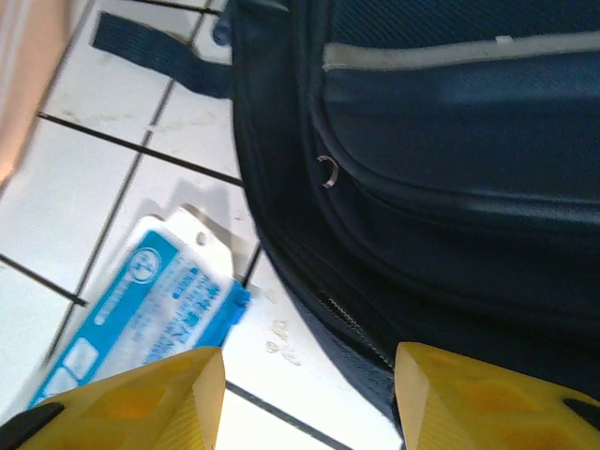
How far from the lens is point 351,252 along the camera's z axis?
5.27 inches

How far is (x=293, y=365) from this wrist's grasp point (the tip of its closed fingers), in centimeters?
9.3

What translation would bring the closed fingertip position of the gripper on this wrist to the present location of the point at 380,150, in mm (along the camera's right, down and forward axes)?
(25, -61, 31)

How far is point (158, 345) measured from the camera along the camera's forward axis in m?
0.196

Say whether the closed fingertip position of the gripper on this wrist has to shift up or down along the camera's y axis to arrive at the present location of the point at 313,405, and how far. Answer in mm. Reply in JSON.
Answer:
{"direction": "down", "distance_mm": 49}

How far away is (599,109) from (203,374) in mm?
118

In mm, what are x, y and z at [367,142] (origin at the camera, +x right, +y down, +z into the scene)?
(23, -30, 126)

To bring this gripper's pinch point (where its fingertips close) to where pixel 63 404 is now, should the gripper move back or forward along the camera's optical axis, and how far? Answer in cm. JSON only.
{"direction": "back", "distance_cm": 2.9}

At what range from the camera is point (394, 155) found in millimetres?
121

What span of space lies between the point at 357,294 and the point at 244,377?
3.79 inches

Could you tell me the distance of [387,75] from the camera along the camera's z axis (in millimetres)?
121

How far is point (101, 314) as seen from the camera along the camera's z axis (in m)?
0.209

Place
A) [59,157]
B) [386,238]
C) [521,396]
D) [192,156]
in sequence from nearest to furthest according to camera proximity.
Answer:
[521,396]
[386,238]
[192,156]
[59,157]

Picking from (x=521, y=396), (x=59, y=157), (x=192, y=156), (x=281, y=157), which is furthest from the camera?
(x=59, y=157)

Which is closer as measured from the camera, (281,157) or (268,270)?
(281,157)

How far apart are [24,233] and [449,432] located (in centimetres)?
27.8

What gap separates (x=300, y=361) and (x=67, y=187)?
0.189m

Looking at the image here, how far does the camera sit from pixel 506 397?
0.226ft

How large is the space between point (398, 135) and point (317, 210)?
4.2 cm

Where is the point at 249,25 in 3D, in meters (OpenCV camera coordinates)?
(-0.025, -0.103, 0.186)

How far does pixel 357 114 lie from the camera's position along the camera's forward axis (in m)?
0.128

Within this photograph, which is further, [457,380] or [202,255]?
[202,255]

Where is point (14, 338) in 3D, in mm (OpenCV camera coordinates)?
(-178, 69, 229)

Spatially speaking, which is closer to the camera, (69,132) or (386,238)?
(386,238)

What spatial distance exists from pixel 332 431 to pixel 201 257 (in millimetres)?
109

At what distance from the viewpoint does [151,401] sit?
68 millimetres

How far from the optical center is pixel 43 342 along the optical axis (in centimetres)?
22.3
